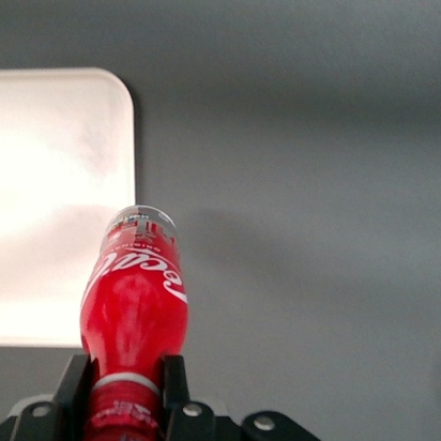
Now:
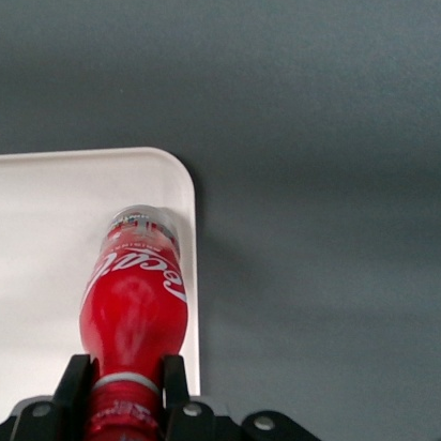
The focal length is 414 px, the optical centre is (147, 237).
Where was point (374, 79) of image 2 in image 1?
[279, 24]
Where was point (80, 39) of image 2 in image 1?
out of view
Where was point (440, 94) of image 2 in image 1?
[329, 40]
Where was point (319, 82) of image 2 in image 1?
[236, 25]
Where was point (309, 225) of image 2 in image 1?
[224, 142]
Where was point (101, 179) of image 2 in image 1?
[58, 97]
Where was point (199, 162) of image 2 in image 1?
[138, 86]
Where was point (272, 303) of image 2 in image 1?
[193, 205]
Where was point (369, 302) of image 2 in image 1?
[268, 206]
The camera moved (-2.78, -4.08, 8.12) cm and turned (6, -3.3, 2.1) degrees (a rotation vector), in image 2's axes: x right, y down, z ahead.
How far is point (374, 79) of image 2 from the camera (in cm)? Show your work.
In image 1: (279, 24)
Lens distortion: small
Without the rotation = (279, 24) rotated by (-6, 3.3, -2.1) degrees = (292, 68)
Shift in x = 292 − 374 = -82 px
Pixels from centre = 292 − 147 = 145 px
Depth = (focal length × move right − pixels from centre × move ahead) ÷ shift = (414 × (-2.78) − 145 × 8.12) ÷ (-82) = (-1150.92 − 1177.4) ÷ (-82) = -2328.32 ÷ (-82) = 28.4 cm
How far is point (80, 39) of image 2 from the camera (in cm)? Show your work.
In image 1: out of view, so can't triangulate
Depth by eye ≈ 29.5 cm
